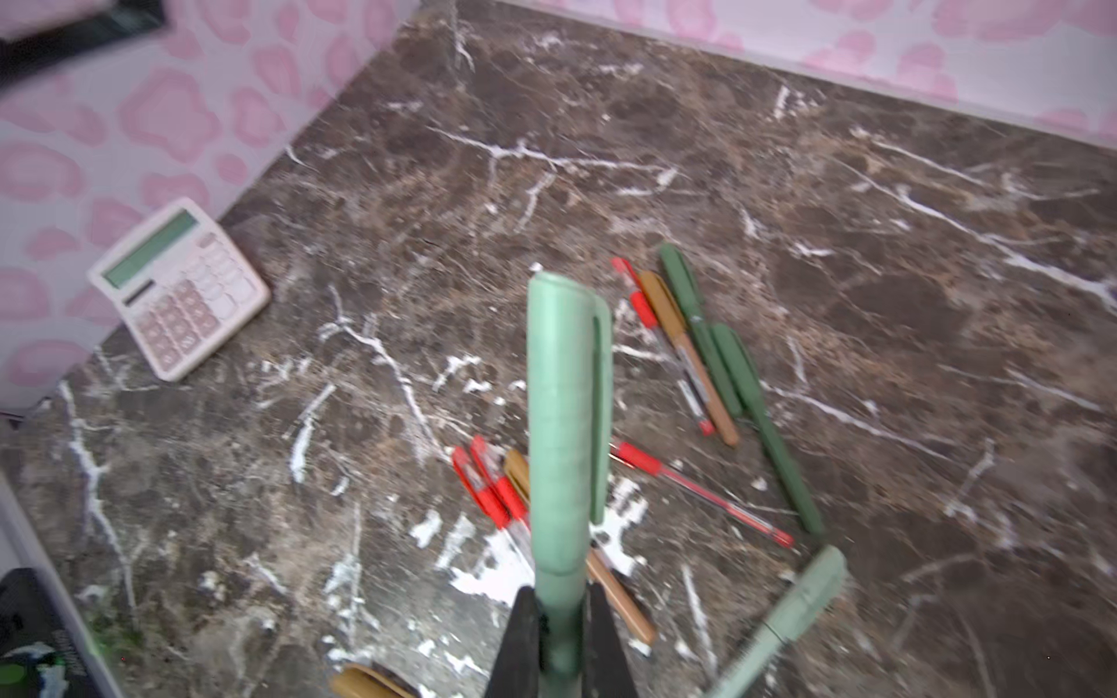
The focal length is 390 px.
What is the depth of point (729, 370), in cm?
27.9
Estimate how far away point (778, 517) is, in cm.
24.9
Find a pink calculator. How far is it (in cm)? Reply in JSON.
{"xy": [176, 277], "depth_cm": 38.7}
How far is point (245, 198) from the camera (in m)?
0.45
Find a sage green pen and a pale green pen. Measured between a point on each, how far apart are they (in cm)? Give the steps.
Sage green pen: at (680, 277), depth ~ 30.8 cm
Pale green pen: at (568, 311), depth ~ 7.0 cm
Gap across the image ~ 10.8 cm
Depth gap = 30.8 - 7.0 = 23.8 cm
Total distance = sqrt(gap across the image**2 + depth gap**2) = sqrt(10.8**2 + 23.8**2) = 26.1 cm
